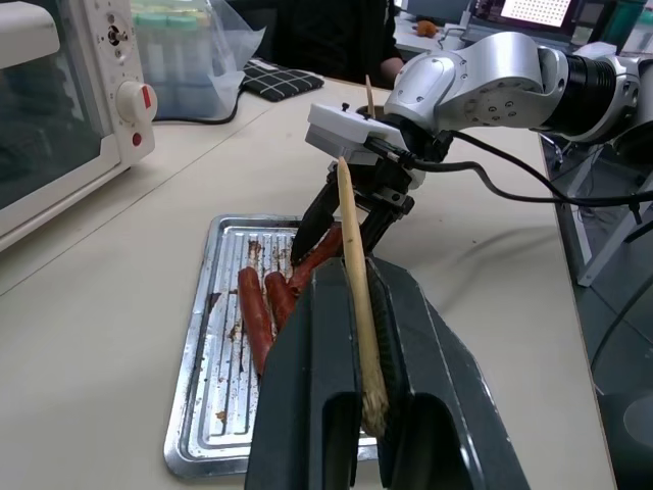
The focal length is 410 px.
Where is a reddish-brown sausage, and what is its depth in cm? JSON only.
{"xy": [255, 315], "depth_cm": 26.6}
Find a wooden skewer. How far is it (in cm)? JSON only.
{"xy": [374, 395], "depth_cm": 6.5}
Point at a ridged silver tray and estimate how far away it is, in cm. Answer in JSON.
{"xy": [216, 395], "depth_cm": 22.5}
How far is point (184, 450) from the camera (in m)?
0.198
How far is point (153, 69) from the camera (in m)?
0.511
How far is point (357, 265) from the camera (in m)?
0.091
